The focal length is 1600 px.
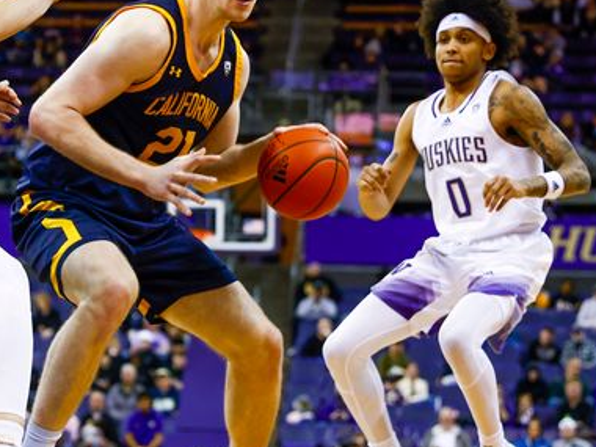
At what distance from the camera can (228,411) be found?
5.37 m

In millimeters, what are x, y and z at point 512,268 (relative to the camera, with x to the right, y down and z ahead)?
(836, 177, 6390)

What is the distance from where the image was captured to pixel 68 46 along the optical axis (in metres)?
21.5

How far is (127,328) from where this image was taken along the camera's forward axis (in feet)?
51.9

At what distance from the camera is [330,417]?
14081mm

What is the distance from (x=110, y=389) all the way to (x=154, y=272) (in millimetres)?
9506

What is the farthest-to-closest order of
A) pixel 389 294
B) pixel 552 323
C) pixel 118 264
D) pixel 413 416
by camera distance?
pixel 552 323 > pixel 413 416 > pixel 389 294 > pixel 118 264

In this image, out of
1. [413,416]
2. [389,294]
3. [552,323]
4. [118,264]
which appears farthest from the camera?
[552,323]

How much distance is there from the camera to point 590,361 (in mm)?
15087

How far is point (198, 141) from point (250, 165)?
0.20 m

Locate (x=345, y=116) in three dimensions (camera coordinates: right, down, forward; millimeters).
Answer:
(472, -1057, 15956)

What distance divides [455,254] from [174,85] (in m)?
1.73

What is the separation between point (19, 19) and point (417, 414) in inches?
394

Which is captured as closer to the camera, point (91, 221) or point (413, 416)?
point (91, 221)

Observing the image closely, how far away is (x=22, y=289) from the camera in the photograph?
4.25 m

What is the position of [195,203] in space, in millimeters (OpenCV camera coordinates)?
(-296, -59, 4628)

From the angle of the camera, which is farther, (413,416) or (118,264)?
(413,416)

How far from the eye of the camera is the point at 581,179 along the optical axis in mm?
6238

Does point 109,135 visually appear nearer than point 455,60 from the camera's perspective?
Yes

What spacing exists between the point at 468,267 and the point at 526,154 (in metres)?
0.52

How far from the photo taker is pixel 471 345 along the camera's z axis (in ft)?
20.1

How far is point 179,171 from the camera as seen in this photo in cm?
454

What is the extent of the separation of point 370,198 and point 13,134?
12.1 metres
